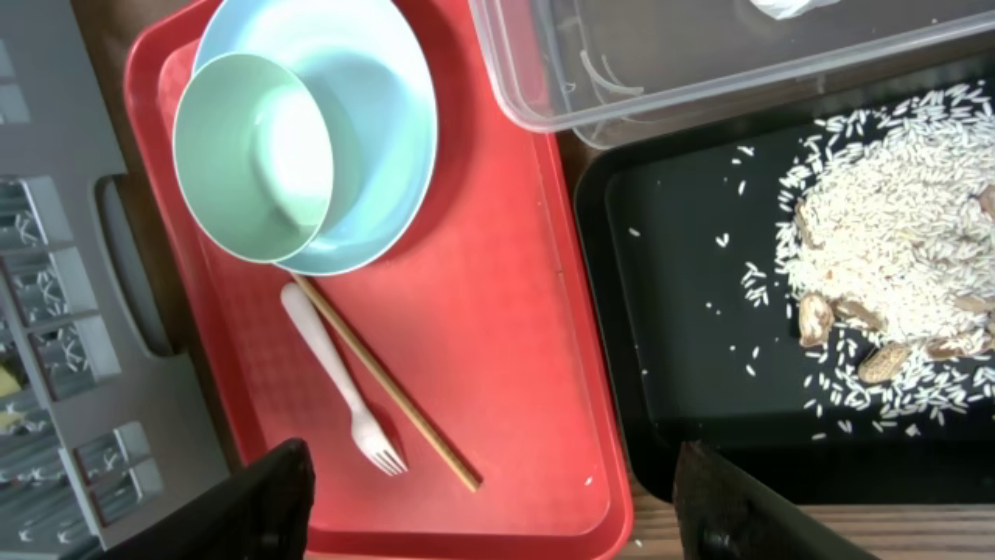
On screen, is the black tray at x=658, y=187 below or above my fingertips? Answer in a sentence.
In the picture, the black tray at x=658, y=187 is above the fingertips.
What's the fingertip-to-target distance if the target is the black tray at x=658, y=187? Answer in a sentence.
The black tray lies roughly 0.210 meters from the fingertips.
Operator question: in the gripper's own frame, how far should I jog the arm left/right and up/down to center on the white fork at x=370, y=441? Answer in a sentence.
The alignment correction needed for the white fork at x=370, y=441 in the tool frame is 0.087 meters to the left and 0.180 meters down.
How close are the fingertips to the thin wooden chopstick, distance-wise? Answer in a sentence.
Distance from the claw tips to the thin wooden chopstick is estimated at 0.264 meters.
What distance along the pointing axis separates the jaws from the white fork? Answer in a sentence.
Depth-wise, along the approach, the white fork lies in front of the fingers by 0.203 meters.
